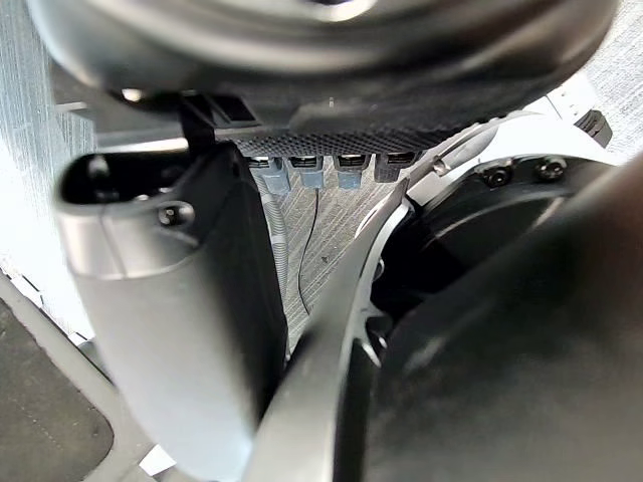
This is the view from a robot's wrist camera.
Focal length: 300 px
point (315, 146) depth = 88mm
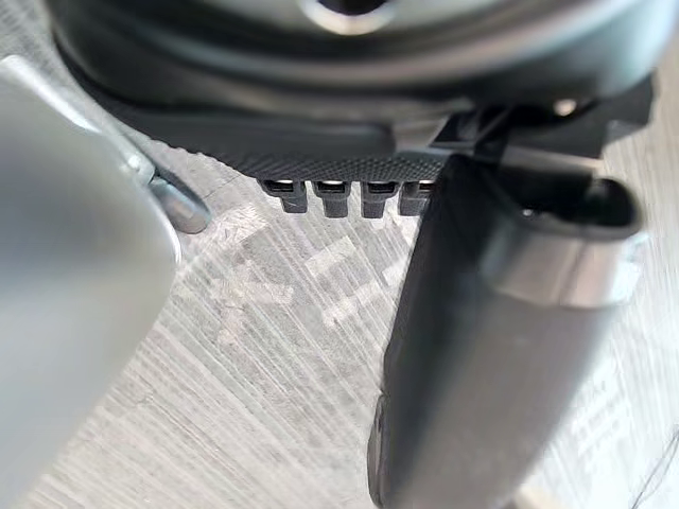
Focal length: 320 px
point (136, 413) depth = 592mm
